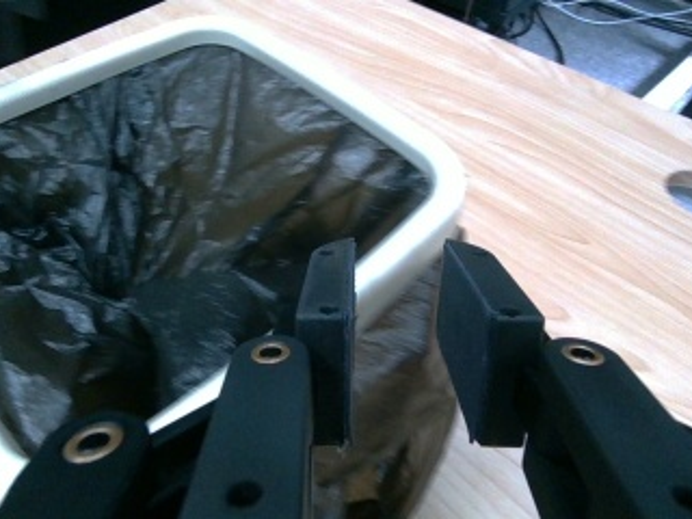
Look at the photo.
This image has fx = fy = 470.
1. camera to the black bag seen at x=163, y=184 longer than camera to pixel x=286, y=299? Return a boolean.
true
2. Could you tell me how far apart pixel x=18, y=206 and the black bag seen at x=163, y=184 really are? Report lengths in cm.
Roughly 5.1 cm in a straight line.
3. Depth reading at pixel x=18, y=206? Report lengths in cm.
About 17.2 cm.
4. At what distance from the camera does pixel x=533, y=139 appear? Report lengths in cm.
That's 38.4 cm.
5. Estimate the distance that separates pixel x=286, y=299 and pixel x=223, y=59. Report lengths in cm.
It's about 11.8 cm.
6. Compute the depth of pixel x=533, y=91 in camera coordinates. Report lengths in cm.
Roughly 42.3 cm.
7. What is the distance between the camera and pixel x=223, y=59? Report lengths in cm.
Approximately 20.8 cm.
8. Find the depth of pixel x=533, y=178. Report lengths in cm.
Roughly 35.7 cm.
